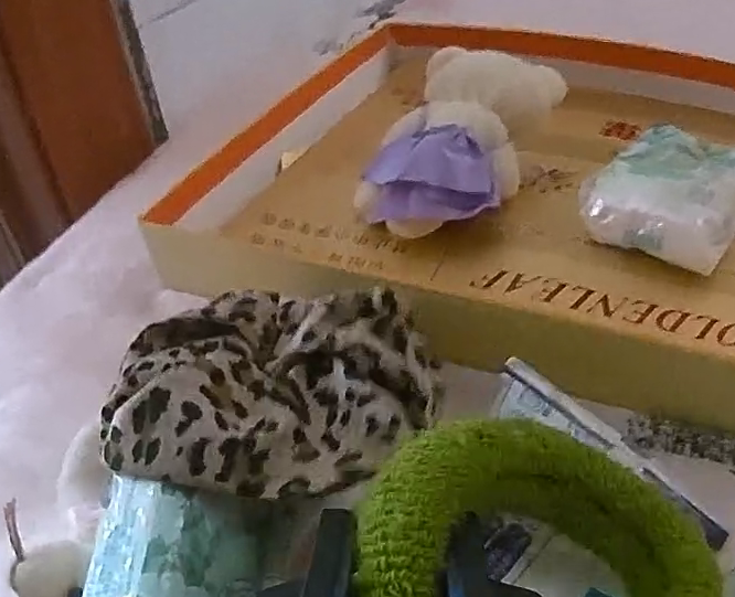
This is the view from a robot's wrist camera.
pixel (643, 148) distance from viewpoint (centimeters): 26
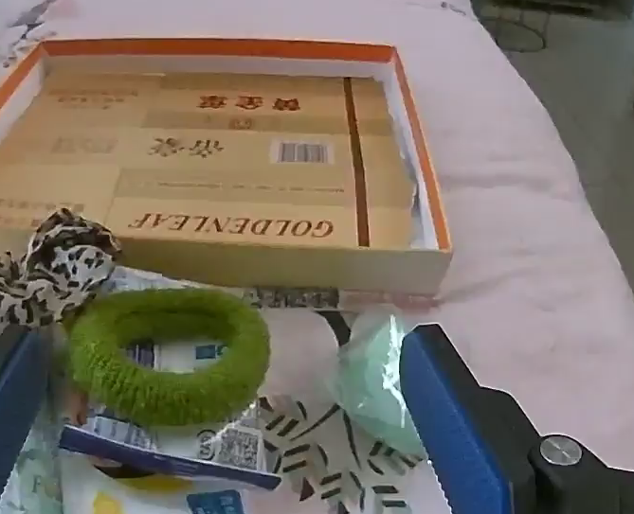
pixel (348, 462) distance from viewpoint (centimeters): 24
